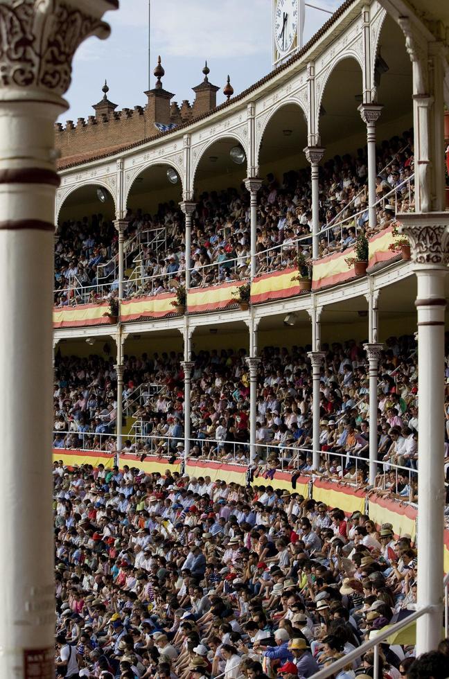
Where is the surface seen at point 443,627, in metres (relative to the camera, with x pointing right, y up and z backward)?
(1.95, -2.56, -9.09)

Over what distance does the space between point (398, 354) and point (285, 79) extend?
696 centimetres

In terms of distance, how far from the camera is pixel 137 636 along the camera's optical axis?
13844 mm

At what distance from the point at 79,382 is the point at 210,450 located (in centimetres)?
1167

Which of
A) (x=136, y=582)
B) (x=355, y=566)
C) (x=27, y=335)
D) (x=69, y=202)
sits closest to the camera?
(x=27, y=335)

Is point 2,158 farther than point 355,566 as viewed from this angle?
No

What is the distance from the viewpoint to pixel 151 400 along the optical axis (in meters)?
33.0

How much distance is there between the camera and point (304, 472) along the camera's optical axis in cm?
2127

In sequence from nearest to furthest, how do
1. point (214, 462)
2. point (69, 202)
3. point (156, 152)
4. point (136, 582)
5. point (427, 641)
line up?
1. point (427, 641)
2. point (136, 582)
3. point (214, 462)
4. point (156, 152)
5. point (69, 202)

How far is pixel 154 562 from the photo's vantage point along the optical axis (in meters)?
17.3

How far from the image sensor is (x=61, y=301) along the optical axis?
122 ft

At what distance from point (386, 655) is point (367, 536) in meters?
5.45

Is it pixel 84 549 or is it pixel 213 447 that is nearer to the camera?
pixel 84 549

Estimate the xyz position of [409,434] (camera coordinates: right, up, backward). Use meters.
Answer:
(3.17, -1.62, -17.50)

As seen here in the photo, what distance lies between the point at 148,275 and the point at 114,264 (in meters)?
2.92

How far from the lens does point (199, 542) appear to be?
18.1m

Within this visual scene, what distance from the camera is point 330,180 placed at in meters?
25.9

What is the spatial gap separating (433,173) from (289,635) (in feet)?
16.0

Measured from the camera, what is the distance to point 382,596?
1094 cm

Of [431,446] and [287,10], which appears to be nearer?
[431,446]

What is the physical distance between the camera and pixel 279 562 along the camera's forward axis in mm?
14805

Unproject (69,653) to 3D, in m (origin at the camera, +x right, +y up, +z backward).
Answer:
(-2.05, -4.16, -13.53)

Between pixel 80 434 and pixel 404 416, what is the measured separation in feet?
54.9
